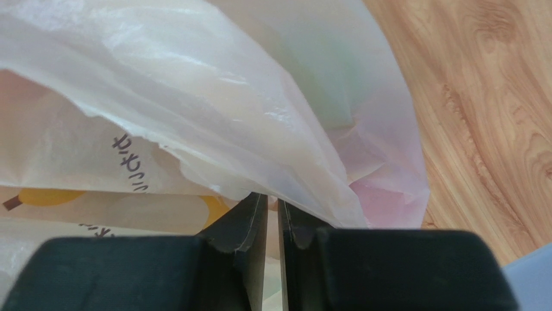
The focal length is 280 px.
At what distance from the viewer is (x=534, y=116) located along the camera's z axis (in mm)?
256

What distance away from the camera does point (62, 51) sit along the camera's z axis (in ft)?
0.409

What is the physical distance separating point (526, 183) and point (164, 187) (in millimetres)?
342

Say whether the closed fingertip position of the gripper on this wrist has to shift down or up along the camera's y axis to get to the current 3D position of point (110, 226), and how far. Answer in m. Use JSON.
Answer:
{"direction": "down", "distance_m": 0.028}

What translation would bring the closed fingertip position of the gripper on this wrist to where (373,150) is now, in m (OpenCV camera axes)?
(0.091, -0.020, 0.100)

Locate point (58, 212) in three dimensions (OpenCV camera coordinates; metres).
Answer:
(-0.129, 0.035, 0.165)

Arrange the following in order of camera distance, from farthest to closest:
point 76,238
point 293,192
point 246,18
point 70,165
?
point 246,18, point 70,165, point 293,192, point 76,238

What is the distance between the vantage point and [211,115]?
0.128 m

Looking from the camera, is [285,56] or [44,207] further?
[285,56]

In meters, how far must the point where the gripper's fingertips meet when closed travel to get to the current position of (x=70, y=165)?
0.121

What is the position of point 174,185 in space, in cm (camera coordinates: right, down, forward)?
(-6.3, 2.0, 17.9)

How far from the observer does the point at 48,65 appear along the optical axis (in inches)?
4.87

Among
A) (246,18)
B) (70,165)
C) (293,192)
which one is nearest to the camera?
(293,192)

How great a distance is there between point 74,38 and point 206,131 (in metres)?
0.073

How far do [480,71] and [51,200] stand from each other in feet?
1.117

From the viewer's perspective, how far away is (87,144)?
0.163 m

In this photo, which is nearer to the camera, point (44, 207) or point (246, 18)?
point (44, 207)

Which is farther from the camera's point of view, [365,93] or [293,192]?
[365,93]

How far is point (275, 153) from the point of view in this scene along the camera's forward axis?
0.128 metres

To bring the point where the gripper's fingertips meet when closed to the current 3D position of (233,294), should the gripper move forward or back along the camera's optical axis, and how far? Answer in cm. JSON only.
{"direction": "back", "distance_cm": 8.9}

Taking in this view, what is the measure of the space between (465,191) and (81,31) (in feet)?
1.104

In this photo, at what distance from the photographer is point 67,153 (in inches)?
6.38

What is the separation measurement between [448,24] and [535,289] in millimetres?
339

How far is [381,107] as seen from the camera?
24.4 centimetres

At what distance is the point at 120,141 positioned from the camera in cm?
16.5

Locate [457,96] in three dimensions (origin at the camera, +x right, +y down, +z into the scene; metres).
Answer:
(0.167, -0.052, 0.249)

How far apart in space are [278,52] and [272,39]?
0.011m
